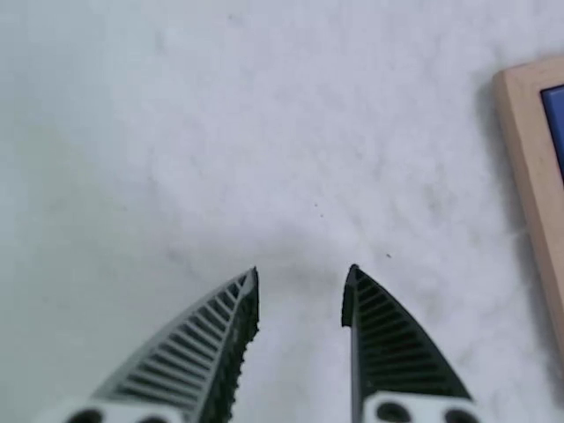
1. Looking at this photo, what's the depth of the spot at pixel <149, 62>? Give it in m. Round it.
Approx. 0.15 meters
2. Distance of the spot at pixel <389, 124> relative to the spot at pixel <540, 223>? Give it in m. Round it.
Approx. 0.06 meters
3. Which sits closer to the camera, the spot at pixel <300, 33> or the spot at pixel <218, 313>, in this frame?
The spot at pixel <218, 313>
